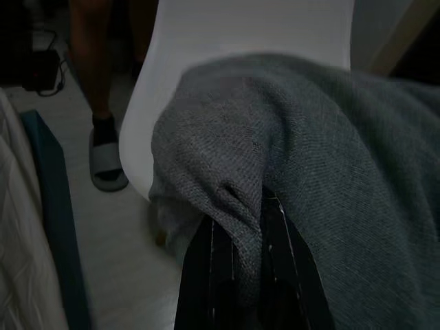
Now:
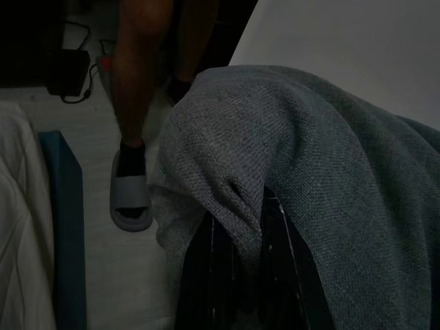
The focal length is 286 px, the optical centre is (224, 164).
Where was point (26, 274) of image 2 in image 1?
[18, 200]
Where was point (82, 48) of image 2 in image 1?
[50, 49]
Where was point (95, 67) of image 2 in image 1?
[65, 63]
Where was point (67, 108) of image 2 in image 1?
[43, 101]
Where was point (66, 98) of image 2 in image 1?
[41, 92]
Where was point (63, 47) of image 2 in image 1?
[33, 50]
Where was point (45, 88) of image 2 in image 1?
[20, 87]
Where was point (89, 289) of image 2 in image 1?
[80, 241]
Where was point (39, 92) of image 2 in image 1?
[16, 90]
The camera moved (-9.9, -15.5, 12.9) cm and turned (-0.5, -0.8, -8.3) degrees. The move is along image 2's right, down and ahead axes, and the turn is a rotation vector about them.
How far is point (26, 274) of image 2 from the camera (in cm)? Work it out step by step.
Same point in image 1: (18, 200)
Lens distortion: small
Without the rotation = (18, 200) rotated by (0.5, 0.8, 8.3) degrees = (21, 168)
Disparity in y = 168 - 274 = -106 px
Pixels from centre = 168 - 164 = 4 px
Depth = (focal length * move down - pixels from centre * move ahead) / disparity = (286 * (-15.5) - 4 * 12.9) / (-106) = (-4433 - 51.6) / (-106) = -4484.6 / (-106) = 42.3 cm
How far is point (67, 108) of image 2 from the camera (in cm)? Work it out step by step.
Same point in image 1: (43, 101)
Lens distortion: small
Without the rotation = (43, 101) rotated by (0.5, 0.8, 8.3) degrees = (59, 74)
Disparity in y = 74 - 108 = -34 px
Pixels from centre = 74 - 164 = -90 px
Depth = (focal length * move down - pixels from centre * move ahead) / disparity = (286 * (-15.5) - (-90) * 12.9) / (-34) = (-4433 - (-1161)) / (-34) = -3272 / (-34) = 96.2 cm
